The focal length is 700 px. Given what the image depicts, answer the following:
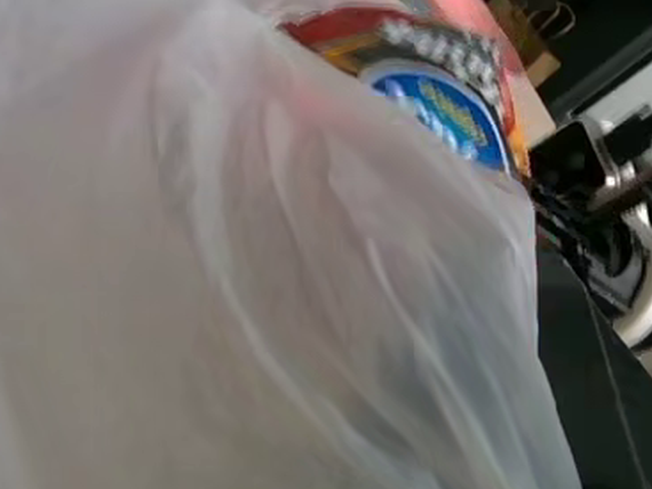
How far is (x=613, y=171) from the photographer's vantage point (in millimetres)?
302

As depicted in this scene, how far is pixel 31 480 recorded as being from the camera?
0.110m

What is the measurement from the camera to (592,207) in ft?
0.943

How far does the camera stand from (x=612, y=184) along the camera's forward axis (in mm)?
294
